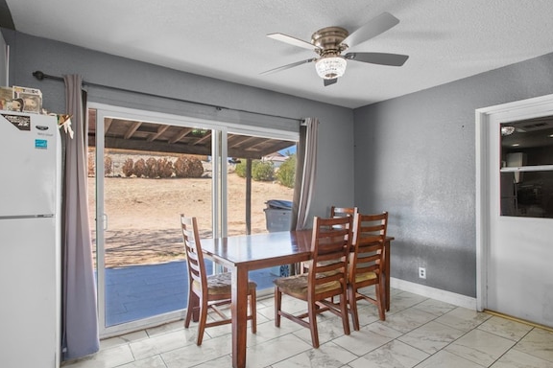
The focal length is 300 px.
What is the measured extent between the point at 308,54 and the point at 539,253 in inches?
108

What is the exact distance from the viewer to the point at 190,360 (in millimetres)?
2178

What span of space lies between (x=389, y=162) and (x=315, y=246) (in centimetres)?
216

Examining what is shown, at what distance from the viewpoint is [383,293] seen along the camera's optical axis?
2.91 m

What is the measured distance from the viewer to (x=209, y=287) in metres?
2.40

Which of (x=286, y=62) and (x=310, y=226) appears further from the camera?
(x=310, y=226)

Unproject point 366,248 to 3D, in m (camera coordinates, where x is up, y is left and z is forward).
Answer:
(-0.58, -0.79, 2.69)

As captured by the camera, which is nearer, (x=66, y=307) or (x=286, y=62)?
(x=66, y=307)

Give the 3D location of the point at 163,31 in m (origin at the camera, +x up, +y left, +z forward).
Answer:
(1.12, 0.83, 2.24)

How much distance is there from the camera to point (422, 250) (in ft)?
11.7

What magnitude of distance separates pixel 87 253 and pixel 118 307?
1.14m

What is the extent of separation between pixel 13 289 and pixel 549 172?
403cm

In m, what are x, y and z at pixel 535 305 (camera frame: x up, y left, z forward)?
(-1.11, -2.36, 2.78)

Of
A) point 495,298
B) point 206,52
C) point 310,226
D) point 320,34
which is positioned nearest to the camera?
point 320,34

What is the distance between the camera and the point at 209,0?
6.16 feet

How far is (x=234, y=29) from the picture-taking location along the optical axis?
222 cm

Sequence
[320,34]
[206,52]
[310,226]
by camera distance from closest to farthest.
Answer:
[320,34]
[206,52]
[310,226]

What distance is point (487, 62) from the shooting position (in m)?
2.85

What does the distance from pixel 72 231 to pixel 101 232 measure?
0.36 m

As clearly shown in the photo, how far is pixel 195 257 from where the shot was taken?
94.1 inches

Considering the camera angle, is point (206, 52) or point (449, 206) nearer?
point (206, 52)

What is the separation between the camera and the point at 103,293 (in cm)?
258

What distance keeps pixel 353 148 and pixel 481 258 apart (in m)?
2.08
